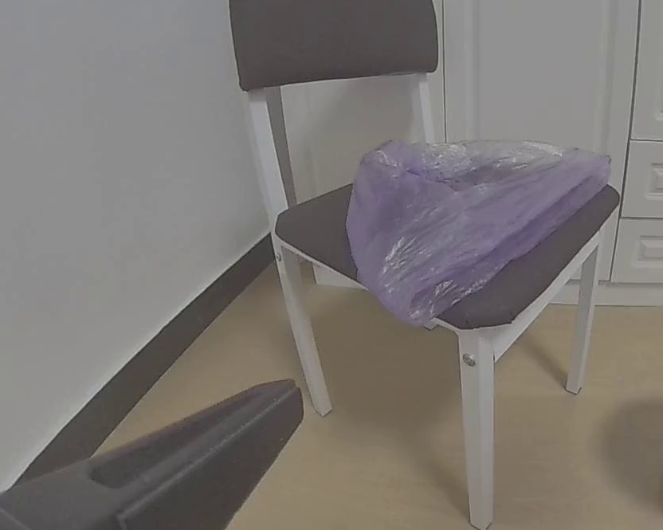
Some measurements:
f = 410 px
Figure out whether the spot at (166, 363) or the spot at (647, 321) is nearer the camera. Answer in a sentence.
The nearer one is the spot at (647, 321).
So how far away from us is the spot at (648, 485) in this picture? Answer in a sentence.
That's 505 mm.
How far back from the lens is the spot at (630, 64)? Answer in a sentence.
That's 586 mm.
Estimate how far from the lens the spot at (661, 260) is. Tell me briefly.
Estimated at 761 mm.
